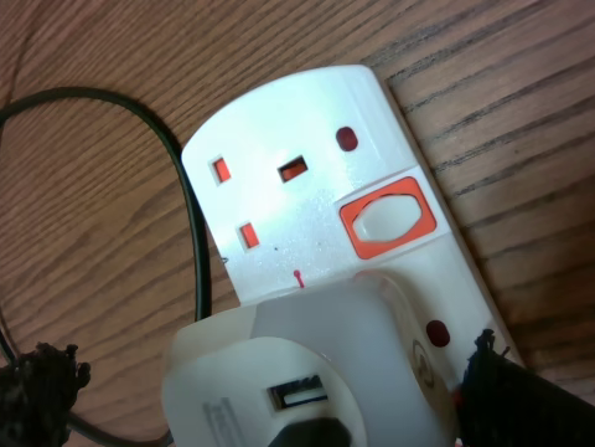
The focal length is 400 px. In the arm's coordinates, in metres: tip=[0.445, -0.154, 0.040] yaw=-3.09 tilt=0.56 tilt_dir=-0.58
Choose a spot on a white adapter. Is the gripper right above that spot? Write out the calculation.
White adapter: at (343, 343)
Spot straight below the gripper: (271, 369)
Gap right in the picture ≈ 0.020 m
Gap up in the picture ≈ 0.013 m
Picture right, in the arm's axes = (cos(yaw), sin(yaw)) = (cos(-3.09), sin(-3.09)) = (-0.999, -0.052)
Picture up, in the arm's axes = (-sin(yaw), cos(yaw)) = (0.052, -0.999)
Move = gap right × picture right + gap up × picture up = 0.020 × (-0.999, -0.052) + 0.013 × (0.052, -0.999) = (-0.019, -0.014) m
Target = tip + move = (0.445, -0.154) + (-0.019, -0.014) = (0.426, -0.168) m
Length of the move = √((-0.019)² + (-0.014)²) = 0.024 m
Lined up (within 0.02 m)? 0.024 ≥ 0.02, so no
